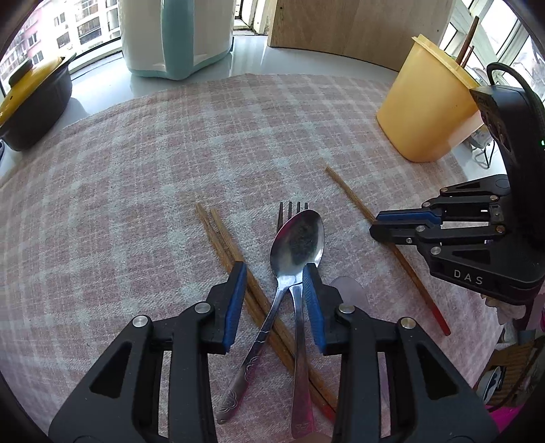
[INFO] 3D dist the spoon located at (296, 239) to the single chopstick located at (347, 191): 7.8 centimeters
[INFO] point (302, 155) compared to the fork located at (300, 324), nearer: the fork located at (300, 324)
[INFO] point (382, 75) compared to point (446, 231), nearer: point (446, 231)
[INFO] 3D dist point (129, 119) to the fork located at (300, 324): 24.8 centimeters
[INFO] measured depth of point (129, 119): 16.8 centimeters
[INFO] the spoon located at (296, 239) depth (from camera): 13.4 centimeters
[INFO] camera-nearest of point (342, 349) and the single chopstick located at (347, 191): point (342, 349)
